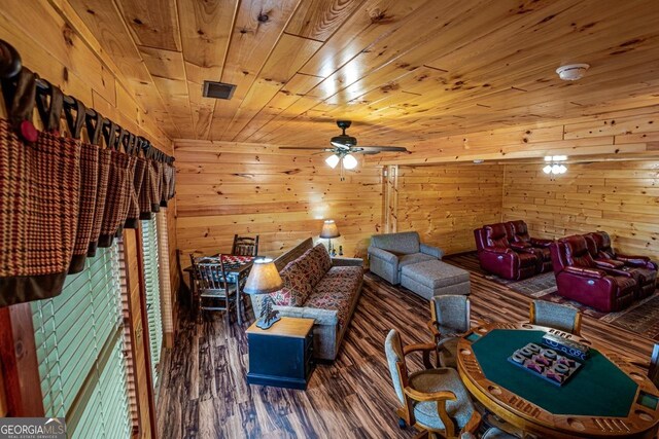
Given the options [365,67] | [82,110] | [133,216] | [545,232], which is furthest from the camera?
[545,232]

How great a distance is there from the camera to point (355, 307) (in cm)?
470

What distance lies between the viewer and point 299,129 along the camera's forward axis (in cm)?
330

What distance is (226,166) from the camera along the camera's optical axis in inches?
195

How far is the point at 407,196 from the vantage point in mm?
6789

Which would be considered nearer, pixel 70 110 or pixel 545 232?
pixel 70 110

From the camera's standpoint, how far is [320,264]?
4832 mm

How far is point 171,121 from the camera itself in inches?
120

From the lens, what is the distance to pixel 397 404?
109 inches

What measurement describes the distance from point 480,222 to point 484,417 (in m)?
6.42

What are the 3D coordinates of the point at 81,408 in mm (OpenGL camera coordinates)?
(-886, -678, -1103)

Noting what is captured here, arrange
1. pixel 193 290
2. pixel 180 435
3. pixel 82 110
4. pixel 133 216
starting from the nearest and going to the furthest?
pixel 82 110 < pixel 133 216 < pixel 180 435 < pixel 193 290

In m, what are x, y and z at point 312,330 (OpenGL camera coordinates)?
(-0.18, -1.16, -3.22)

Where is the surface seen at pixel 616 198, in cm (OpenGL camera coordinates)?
(587, 42, -631)

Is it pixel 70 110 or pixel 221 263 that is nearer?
pixel 70 110

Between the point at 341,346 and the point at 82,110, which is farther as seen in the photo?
the point at 341,346

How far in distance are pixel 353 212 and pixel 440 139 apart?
7.87 feet

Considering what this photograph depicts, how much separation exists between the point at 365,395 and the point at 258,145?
12.8 feet

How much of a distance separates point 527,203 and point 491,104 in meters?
6.89

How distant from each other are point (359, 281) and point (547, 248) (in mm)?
4525

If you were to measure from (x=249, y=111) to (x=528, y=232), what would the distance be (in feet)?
25.9

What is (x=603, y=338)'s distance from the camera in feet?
12.8

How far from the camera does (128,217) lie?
1.23 metres
